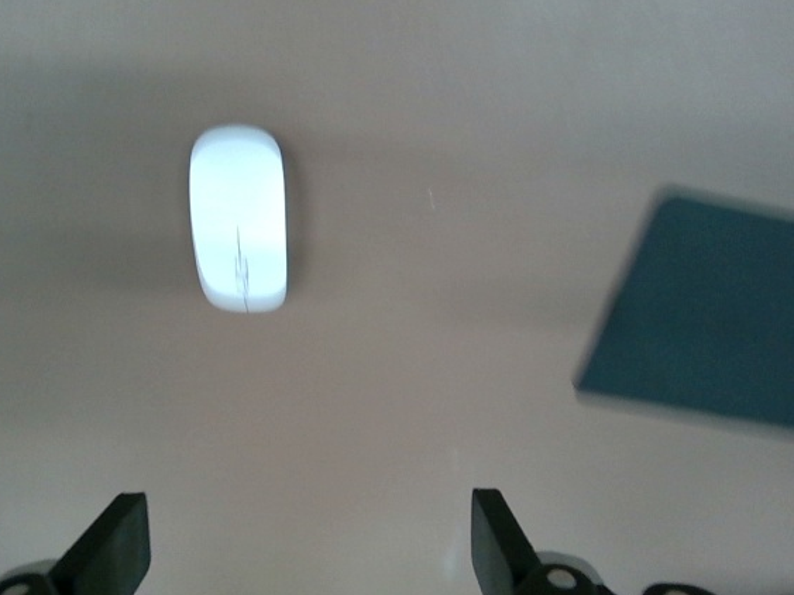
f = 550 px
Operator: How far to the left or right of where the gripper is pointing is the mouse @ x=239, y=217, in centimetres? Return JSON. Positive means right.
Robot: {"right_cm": -5.6}
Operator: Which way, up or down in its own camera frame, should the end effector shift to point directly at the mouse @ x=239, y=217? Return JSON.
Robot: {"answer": "up"}
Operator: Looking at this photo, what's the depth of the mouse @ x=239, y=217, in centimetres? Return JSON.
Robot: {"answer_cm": 33.3}
